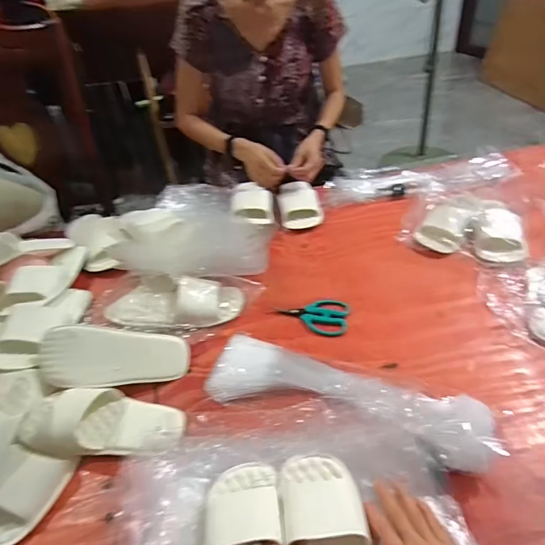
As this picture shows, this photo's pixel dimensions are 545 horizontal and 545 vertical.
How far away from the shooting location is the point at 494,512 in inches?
20.23

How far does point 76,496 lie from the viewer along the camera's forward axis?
593mm

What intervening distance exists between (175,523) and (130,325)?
1.233 ft

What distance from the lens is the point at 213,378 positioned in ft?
2.188

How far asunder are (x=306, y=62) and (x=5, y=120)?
84.5 centimetres

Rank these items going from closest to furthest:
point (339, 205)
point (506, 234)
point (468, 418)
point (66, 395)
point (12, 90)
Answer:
point (468, 418) → point (66, 395) → point (506, 234) → point (339, 205) → point (12, 90)

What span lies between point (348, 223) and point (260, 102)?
0.420 metres

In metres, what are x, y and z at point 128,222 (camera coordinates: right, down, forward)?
(-0.352, -0.123, 1.027)

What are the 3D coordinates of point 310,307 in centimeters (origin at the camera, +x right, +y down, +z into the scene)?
(7.3, 6.7, 79.4)

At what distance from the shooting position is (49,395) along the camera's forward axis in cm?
67.1

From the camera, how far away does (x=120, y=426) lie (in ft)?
2.097

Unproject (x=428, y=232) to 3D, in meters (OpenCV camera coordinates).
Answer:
(0.342, -0.088, 0.893)

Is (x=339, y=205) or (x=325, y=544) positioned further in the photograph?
(x=339, y=205)

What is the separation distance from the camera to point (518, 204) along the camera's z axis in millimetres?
947

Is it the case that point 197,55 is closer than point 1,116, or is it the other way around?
point 197,55

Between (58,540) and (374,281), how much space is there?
644 mm

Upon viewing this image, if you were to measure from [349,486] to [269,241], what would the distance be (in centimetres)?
54.1

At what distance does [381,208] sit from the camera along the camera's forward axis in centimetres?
101.5

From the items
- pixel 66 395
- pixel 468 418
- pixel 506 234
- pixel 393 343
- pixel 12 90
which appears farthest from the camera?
pixel 12 90

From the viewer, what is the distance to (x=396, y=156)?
7.177 ft

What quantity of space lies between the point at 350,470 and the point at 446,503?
124 millimetres

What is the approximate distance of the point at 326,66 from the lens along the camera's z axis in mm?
1106

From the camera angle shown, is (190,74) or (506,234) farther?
(190,74)
